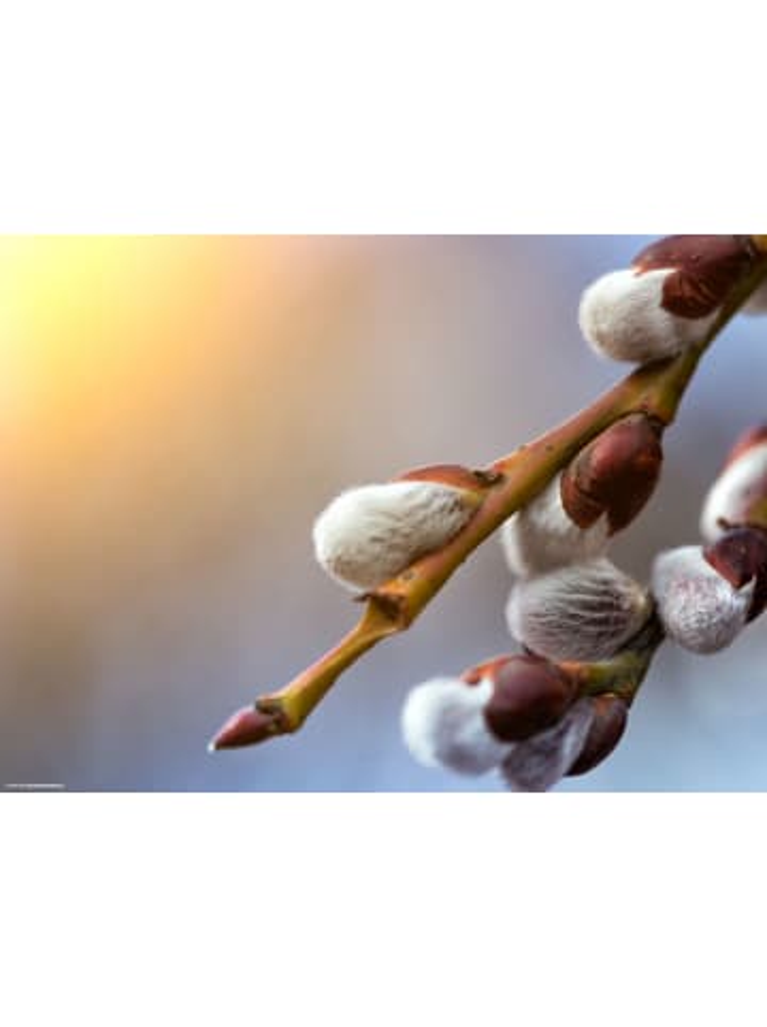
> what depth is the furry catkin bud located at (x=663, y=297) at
The furry catkin bud located at (x=663, y=297) has a depth from the camera of 0.171 m.
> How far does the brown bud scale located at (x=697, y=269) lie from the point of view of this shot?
From the viewpoint of this photo, the brown bud scale located at (x=697, y=269) is 0.173 m away.
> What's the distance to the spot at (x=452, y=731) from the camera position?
The distance between the camera and the spot at (x=452, y=731) comes out to 0.164 m.
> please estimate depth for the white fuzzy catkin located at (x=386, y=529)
From where the picture was taken, the white fuzzy catkin located at (x=386, y=529) is about 0.165 m away.
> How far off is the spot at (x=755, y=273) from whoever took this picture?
The distance between the camera and the spot at (x=755, y=273) comes out to 0.171 m.
